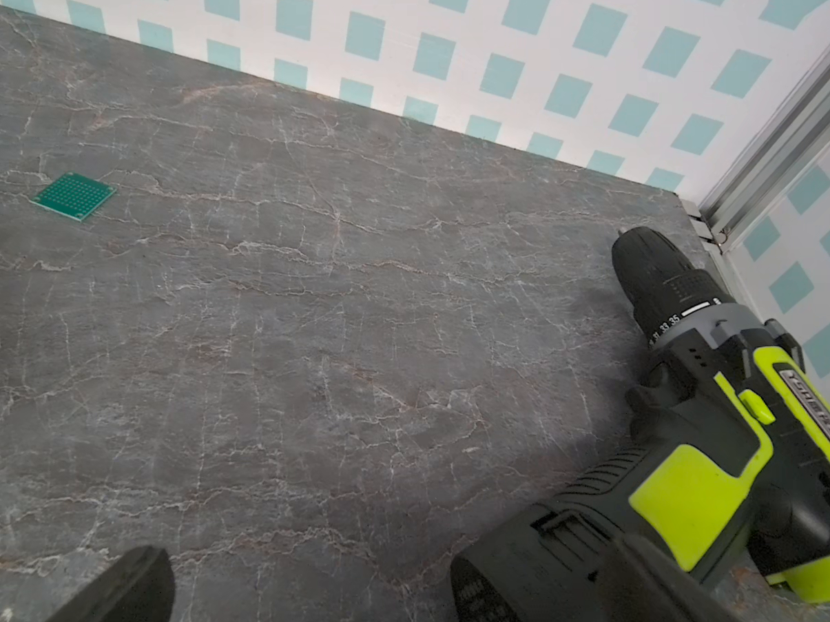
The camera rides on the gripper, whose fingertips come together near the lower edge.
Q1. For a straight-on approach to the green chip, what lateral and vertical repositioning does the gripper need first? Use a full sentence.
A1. The alignment correction needed for the green chip in the gripper frame is 17.7 cm left and 2.9 cm up.

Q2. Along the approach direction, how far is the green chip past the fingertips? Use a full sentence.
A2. Depth-wise, along the approach, the green chip lies in front of the fingers by 19.4 cm.

